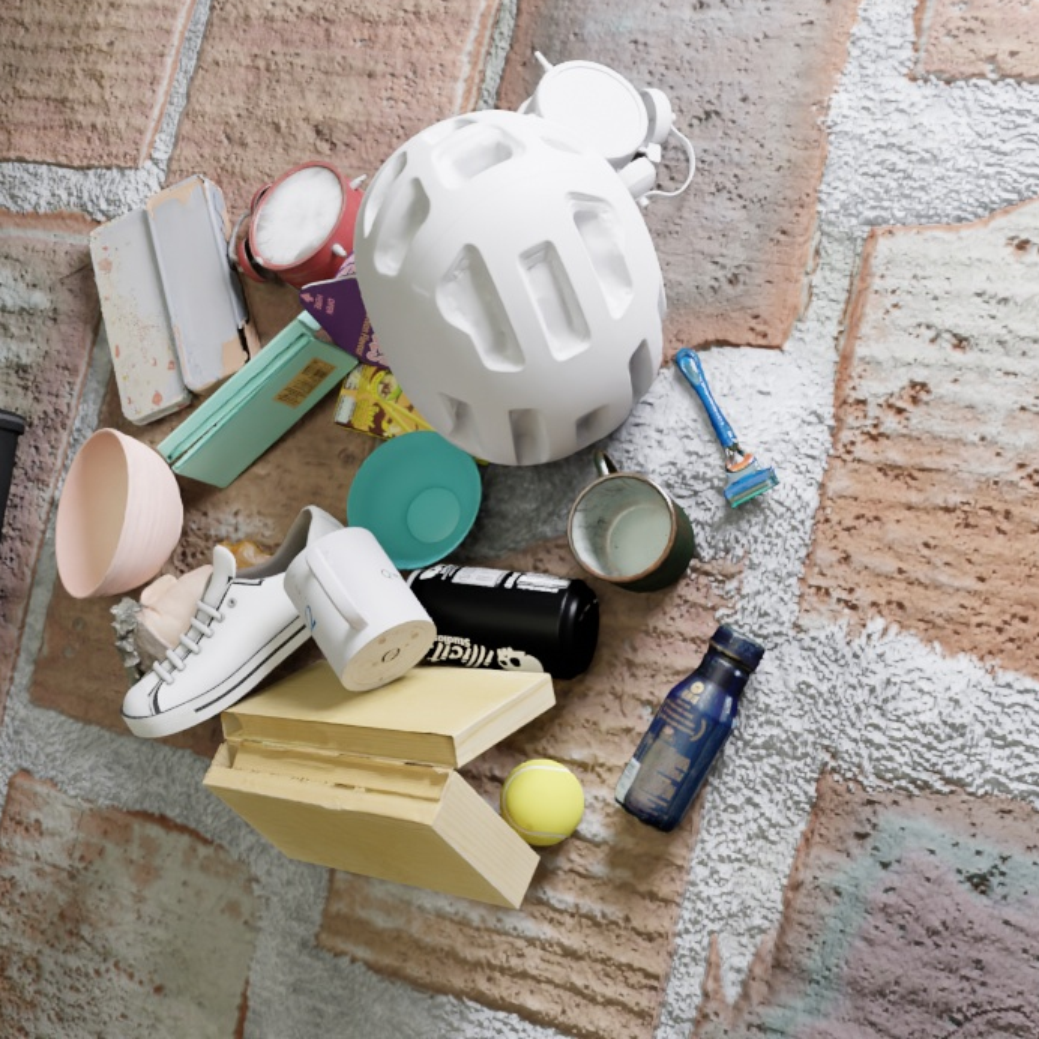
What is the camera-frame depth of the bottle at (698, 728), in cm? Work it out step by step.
Opposite edges: (740, 634), (637, 819)
Real size across the line of sight ≈ 15.9 cm
Apparent size = √((740 - 637)² + (819 - 634)²) = 212 px
Focal length ≈ 1380 px
Depth = focal length · real size / apparent size = 1380 · 15.9 / 212 = 103.5 cm
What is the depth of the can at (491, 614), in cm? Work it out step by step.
Opposite edges: (411, 589), (599, 610)
Real size across the line of sight ≈ 15.2 cm
Apparent size = √((599 - 411)² + (610 - 589)²) = 189 px
Depth = focal length · real size / apparent size = 1380 · 15.2 / 189 = 111.0 cm
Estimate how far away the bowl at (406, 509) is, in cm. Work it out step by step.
Opposite edges: (473, 457), (386, 553)
Real size across the line of sight ≈ 10.9 cm
Apparent size = √((473 - 386)² + (553 - 457)²) = 130 px
Depth = focal length · real size / apparent size = 1380 · 10.9 / 130 = 115.7 cm
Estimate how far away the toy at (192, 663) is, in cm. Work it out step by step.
Opposite edges: (257, 579), (159, 737)
Real size across the line of sight ≈ 16.5 cm
Apparent size = √((257 - 159)² + (737 - 579)²) = 186 px
Depth = focal length · real size / apparent size = 1380 · 16.5 / 186 = 122.4 cm
